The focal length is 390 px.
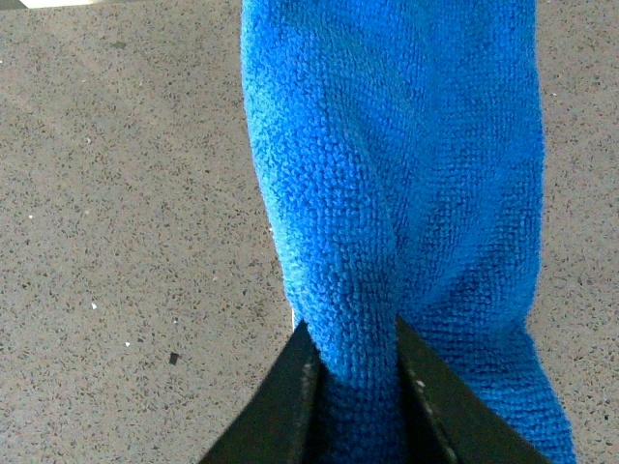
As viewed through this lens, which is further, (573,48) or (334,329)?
(573,48)

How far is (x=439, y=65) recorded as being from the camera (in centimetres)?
12.3

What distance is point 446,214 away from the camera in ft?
0.374

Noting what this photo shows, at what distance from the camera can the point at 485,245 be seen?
0.112 metres

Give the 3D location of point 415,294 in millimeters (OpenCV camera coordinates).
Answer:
(29, 15, 105)

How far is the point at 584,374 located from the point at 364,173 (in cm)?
23.6

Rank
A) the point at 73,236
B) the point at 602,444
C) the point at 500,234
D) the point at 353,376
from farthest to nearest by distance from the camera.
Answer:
the point at 73,236
the point at 602,444
the point at 500,234
the point at 353,376

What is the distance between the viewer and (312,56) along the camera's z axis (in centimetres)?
9.7

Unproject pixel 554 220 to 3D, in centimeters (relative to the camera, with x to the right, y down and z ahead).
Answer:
(16.3, -1.1, 25.3)

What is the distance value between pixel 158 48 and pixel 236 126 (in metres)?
0.098

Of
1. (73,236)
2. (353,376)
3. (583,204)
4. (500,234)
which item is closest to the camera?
(353,376)

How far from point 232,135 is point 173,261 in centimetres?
10.0

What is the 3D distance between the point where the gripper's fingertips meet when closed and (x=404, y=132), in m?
0.056

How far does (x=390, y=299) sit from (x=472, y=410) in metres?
0.025

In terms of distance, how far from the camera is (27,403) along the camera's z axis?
0.831ft

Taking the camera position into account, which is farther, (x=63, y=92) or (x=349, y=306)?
(x=63, y=92)

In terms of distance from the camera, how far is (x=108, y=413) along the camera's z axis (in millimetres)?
248

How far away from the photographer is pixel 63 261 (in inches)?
10.74

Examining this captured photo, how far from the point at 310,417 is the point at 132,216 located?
0.819 feet

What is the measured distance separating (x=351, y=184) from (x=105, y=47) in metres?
0.320

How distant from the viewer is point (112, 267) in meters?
0.269

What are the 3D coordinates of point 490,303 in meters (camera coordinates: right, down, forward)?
(0.050, 0.018, 0.105)

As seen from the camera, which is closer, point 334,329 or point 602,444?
point 334,329

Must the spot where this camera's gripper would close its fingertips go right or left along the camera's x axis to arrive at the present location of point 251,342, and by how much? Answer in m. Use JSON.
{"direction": "left", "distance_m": 0.046}

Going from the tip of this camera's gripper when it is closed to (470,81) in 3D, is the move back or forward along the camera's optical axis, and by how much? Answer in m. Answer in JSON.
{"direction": "forward", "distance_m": 0.022}

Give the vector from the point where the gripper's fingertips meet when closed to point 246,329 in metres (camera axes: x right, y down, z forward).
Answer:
(-0.050, 0.038, 0.151)

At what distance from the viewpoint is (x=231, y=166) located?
10.96 inches
